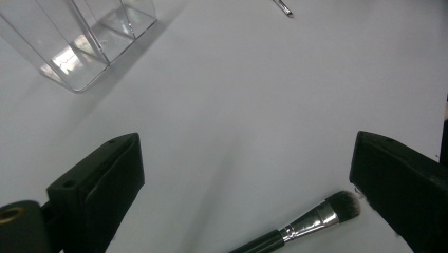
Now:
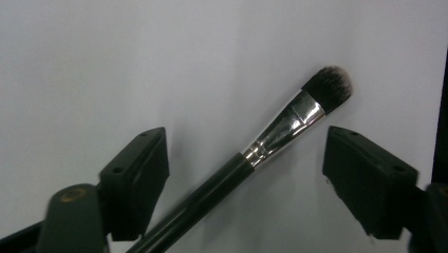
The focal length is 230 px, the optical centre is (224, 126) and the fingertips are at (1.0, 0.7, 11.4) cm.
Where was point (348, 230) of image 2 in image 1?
out of view
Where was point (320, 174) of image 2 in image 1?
out of view
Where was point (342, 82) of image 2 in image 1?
[353, 204]
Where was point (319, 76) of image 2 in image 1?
[338, 195]
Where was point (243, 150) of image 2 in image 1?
[279, 228]
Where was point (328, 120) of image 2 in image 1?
[341, 228]
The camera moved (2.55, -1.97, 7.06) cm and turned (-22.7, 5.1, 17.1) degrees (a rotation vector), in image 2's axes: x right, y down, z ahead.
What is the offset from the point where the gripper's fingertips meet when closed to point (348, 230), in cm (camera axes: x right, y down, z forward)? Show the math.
Same point in image 1: out of view, so can't triangulate
Depth ≈ 12.1 cm
Right of the camera = (x - centre x) × depth / focal length = (348 - 224) × 12.1 / 230 = 6.5 cm
Down from the camera = (y - centre y) × depth / focal length = (230 - 126) × 12.1 / 230 = 5.5 cm
Offset = (right, down, depth) - fingertips = (6.5, 5.5, 12.1) - (1.0, 0.7, 11.4) = (5.5, 4.8, 0.7) cm
Between the fingers? no
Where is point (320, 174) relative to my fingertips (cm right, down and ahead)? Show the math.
Same point in image 1: out of view, so can't triangulate
Depth ≈ 12.2 cm
Right of the camera = (x - centre x) × depth / focal length = (320 - 224) × 12.2 / 230 = 5.1 cm
Down from the camera = (y - centre y) × depth / focal length = (174 - 126) × 12.2 / 230 = 2.5 cm
Offset = (right, down, depth) - fingertips = (5.1, 2.5, 12.2) - (1.0, 0.7, 11.4) = (4.1, 1.8, 0.8) cm
Between the fingers? no
